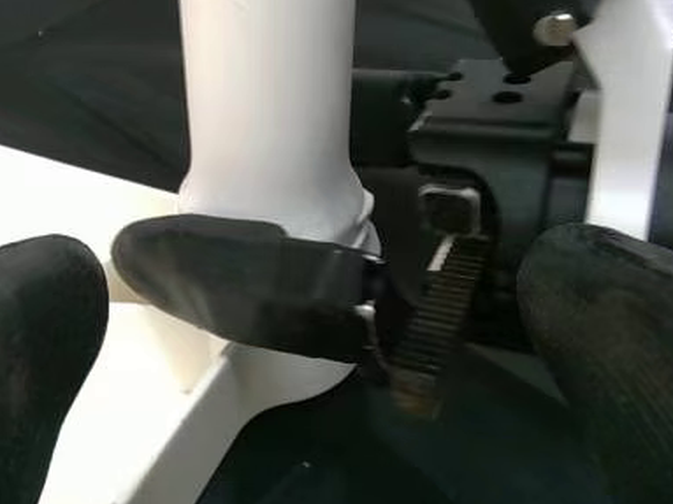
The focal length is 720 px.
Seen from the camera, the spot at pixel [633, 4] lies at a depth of 10.8 cm.
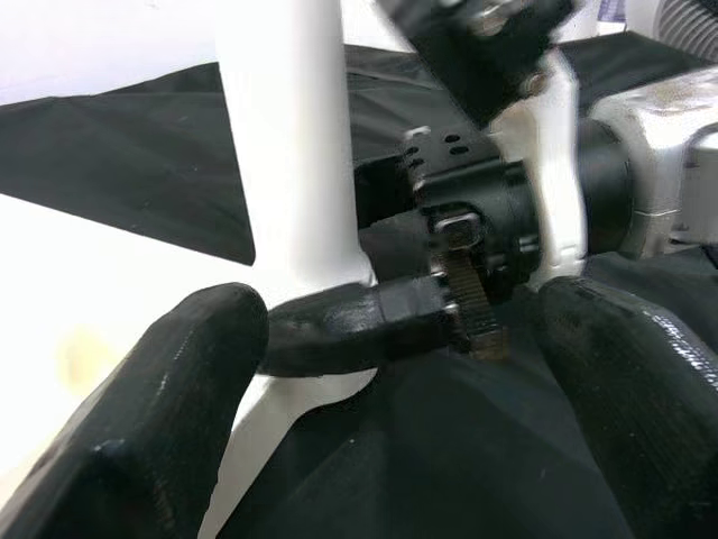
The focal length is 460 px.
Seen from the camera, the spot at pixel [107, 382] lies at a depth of 6.1 cm.
